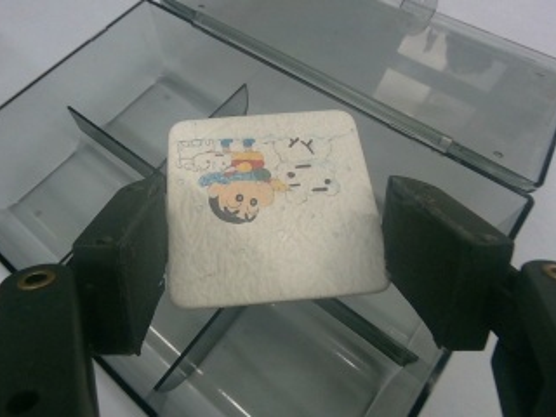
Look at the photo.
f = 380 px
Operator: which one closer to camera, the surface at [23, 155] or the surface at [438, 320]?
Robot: the surface at [438, 320]
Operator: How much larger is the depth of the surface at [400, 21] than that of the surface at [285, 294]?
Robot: 5.6 inches
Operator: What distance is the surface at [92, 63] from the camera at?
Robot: 6.8 inches
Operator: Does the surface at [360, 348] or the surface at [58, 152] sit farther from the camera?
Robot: the surface at [58, 152]
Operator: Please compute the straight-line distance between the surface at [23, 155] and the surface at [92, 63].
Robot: 2.1 inches
